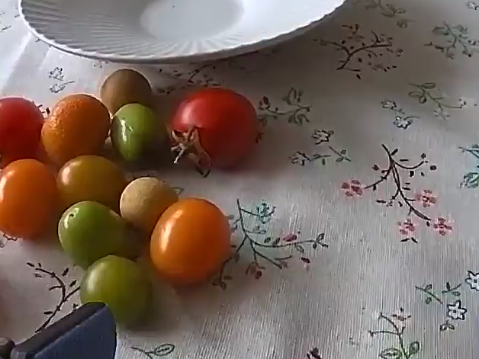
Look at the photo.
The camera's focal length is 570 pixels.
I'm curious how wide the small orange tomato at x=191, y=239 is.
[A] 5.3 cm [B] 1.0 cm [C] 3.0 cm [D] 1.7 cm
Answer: [C] 3.0 cm
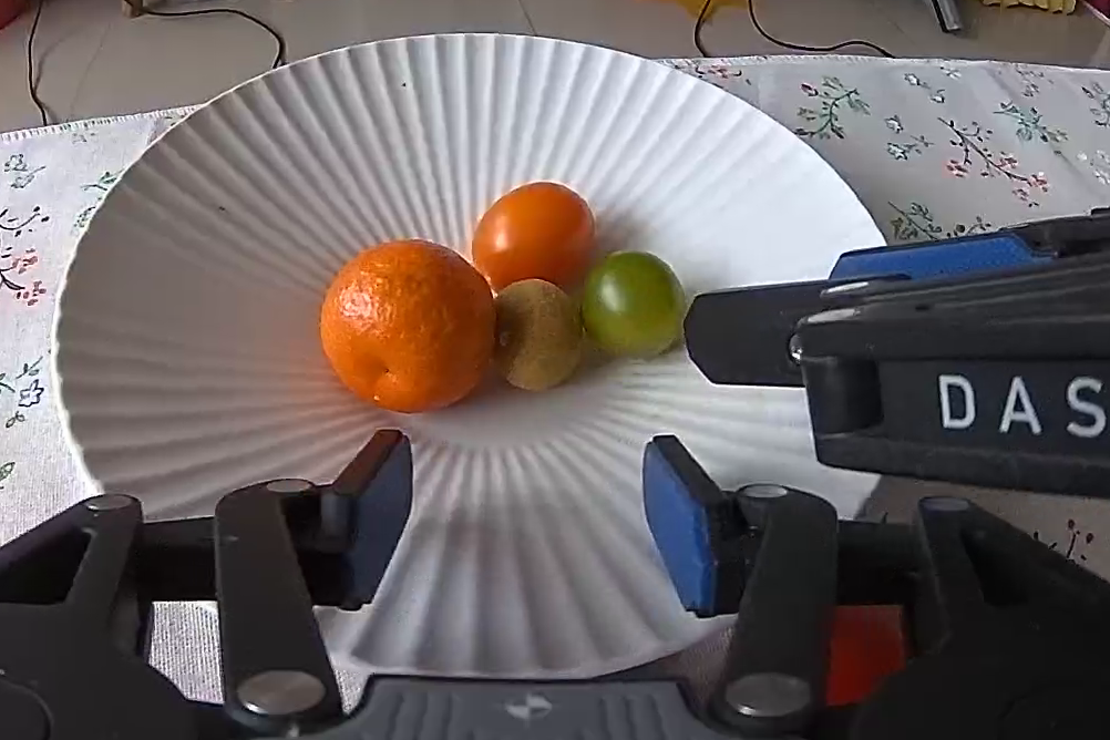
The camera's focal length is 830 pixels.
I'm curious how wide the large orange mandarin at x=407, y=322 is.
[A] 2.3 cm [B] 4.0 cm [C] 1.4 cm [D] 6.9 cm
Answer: [B] 4.0 cm
